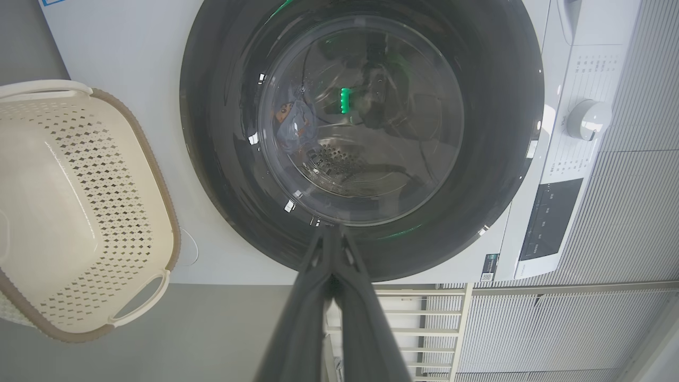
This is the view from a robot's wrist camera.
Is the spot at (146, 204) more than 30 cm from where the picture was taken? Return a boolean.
True
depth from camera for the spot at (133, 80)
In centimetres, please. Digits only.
37.6
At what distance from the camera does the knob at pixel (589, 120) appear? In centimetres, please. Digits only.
37.3
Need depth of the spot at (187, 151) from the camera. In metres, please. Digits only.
0.383
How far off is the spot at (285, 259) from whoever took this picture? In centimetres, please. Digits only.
44.5
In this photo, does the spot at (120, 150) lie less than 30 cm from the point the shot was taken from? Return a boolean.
False
